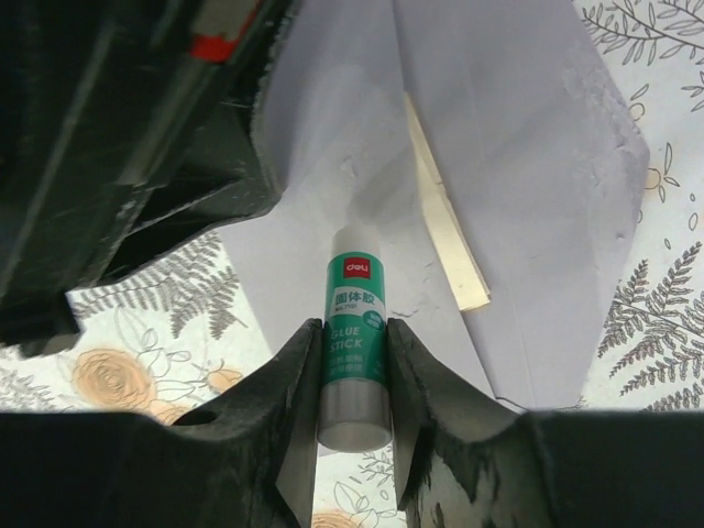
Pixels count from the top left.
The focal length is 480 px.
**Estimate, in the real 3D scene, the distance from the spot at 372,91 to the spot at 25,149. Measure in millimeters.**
Estimated: 124 mm.

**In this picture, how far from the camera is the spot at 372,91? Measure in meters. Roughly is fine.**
Maybe 0.17 m.

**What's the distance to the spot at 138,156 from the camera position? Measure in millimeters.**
Estimated at 76 mm.

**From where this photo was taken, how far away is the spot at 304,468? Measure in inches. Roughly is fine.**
Maybe 4 in.

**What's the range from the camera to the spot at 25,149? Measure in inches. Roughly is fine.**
Maybe 3 in.

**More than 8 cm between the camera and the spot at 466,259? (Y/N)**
Y

